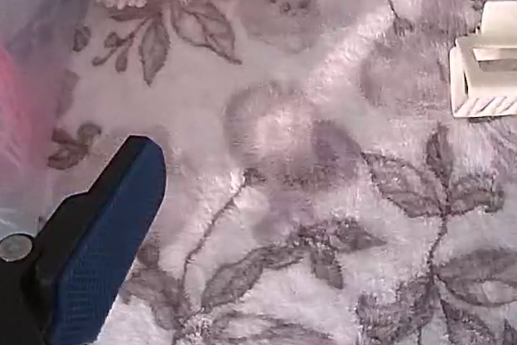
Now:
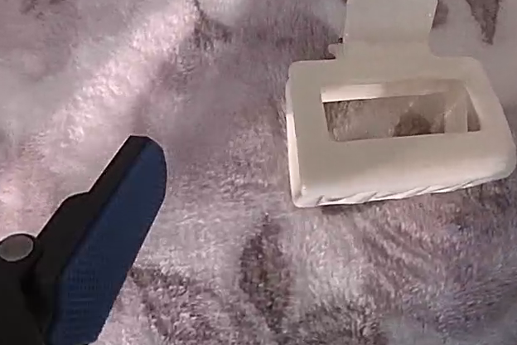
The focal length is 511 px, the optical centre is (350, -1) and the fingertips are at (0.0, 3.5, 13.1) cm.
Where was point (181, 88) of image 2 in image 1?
[388, 55]
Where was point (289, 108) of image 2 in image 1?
[452, 63]
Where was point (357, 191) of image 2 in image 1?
[492, 101]
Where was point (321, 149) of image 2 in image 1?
[475, 80]
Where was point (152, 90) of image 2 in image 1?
[371, 57]
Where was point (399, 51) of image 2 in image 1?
[509, 33]
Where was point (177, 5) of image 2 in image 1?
[381, 10]
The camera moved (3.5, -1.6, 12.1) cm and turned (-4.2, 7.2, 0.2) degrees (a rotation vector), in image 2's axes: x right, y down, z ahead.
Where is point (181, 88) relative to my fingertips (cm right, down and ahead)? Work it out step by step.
Same point in image 1: (388, 55)
Lens distortion: small
Corrected for the turn = (388, 55) rotated by (4.2, -7.2, -0.2) degrees = (324, 17)
Parallax in x = 324 - 181 = 143 px
Pixels from centre = 324 - 350 = -26 px
Depth = (focal length * move right - pixels from centre * move ahead) / parallax = (511 * 3.5 - (-26) * 12.1) / 143 = (1788.5 - (-314.6)) / 143 = 2103.1 / 143 = 14.7 cm
Right of the camera ≈ -5.1 cm
Down from the camera ≈ 2.7 cm
From the fingertips = (right, down, depth) - fingertips = (-5.1, 2.7, 14.7) - (0.0, 3.5, 13.1) = (-5.1, -0.8, 1.6) cm
Is that point where the fingertips would close? no
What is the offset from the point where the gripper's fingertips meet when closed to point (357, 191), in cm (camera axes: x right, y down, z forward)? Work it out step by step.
Same point in image 1: (492, 101)
Lens distortion: small
Corrected for the turn = (492, 101) rotated by (4.2, -7.2, -0.2) degrees = (424, 60)
Parallax in y = 60 - 191 = -131 px
Pixels from centre = 60 - (-1) = 61 px
Depth = (focal length * move down - pixels from centre * move ahead) / parallax = (511 * (-1.6) - 61 * 12.1) / (-131) = (-817.6 - 738.1) / (-131) = -1555.7 / (-131) = 11.9 cm
Right of the camera ≈ 0.2 cm
Down from the camera ≈ 4.7 cm
From the fingertips = (right, down, depth) - fingertips = (0.2, 4.7, 11.9) - (0.0, 3.5, 13.1) = (0.2, 1.2, -1.2) cm
Is that point where the fingertips would close? yes
